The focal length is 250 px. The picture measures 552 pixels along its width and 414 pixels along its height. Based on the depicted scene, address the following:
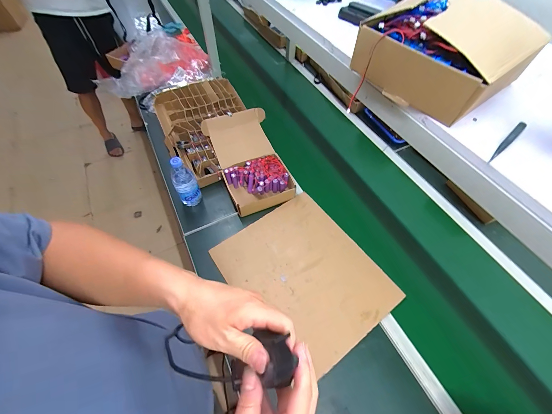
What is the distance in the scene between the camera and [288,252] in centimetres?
78.1

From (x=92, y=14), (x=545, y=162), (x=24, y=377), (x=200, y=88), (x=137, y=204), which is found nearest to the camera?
(x=24, y=377)

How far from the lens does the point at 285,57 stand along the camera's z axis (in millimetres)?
1492

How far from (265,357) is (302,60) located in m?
1.556

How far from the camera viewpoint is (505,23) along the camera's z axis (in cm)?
36.3

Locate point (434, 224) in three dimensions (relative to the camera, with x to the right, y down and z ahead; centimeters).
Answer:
(74.1, 8.1, 116.7)

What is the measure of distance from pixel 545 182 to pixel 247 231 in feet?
2.212

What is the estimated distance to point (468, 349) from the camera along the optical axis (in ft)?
3.473

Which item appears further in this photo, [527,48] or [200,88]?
[200,88]

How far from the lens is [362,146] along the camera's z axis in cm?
140.5

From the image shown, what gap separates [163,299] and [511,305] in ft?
4.366

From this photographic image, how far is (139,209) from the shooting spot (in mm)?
1890

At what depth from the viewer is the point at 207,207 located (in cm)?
88.1

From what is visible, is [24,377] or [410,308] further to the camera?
[410,308]

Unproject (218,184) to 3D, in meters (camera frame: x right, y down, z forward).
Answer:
(-0.210, -0.083, 0.910)

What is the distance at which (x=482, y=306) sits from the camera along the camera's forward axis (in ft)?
3.544

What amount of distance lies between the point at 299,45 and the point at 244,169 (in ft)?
3.393

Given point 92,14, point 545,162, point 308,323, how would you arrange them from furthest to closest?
point 92,14
point 308,323
point 545,162

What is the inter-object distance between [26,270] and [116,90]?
1.134 meters

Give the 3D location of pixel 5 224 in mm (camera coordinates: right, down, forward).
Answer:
(-302, 19, 278)

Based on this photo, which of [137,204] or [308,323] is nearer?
[308,323]

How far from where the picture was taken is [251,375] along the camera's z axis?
259 mm

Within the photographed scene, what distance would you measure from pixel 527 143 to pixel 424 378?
1.882ft
